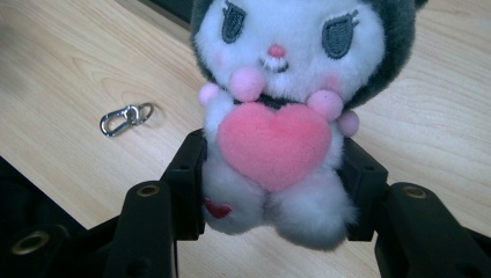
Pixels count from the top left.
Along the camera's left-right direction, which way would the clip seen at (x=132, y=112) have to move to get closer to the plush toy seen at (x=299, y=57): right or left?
right

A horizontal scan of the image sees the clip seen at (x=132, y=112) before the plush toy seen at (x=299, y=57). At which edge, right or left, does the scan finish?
right

